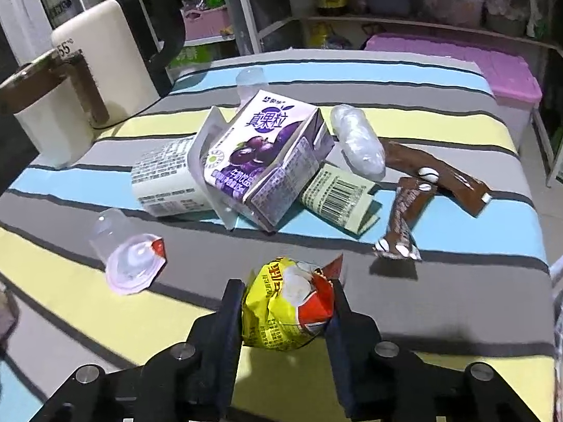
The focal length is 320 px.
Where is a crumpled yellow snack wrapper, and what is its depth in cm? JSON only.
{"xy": [283, 314], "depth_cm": 10.1}
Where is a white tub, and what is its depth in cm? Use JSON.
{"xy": [166, 184], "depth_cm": 18.7}
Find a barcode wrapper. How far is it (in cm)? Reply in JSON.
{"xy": [338, 197], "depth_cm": 18.1}
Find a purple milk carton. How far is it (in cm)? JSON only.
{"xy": [267, 163], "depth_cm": 17.0}
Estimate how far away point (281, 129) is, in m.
0.176
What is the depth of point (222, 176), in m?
0.172
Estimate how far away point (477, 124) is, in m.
0.228
